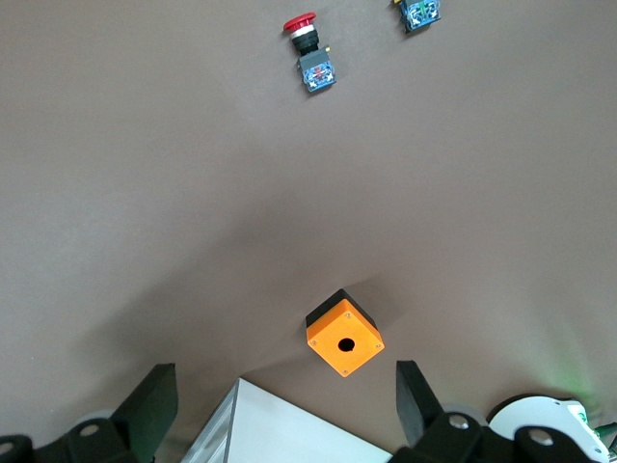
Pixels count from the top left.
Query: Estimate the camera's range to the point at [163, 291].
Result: ~517 mm
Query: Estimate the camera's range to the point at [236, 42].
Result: ~423 mm
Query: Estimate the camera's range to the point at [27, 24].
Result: ~407 mm
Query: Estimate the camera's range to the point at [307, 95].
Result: ~445 mm
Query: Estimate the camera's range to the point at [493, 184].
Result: ~491 mm
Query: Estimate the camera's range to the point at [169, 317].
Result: ~530 mm
